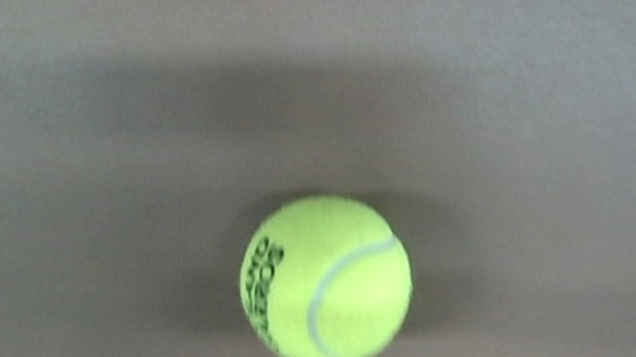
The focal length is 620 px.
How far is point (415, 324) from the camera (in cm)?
27.5
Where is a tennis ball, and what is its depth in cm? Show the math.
Pixel: (326, 284)
Endpoints: (275, 212), (375, 355)
Size in pixels = √((375 - 275)² + (355 - 212)²) = 174 px
Physical size ≈ 6.4 cm
Distance from the camera = focal length · physical size / size in pixels = 620 · 6.4 / 174 = 22.8 cm
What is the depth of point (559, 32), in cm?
24.3
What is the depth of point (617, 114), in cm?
24.9
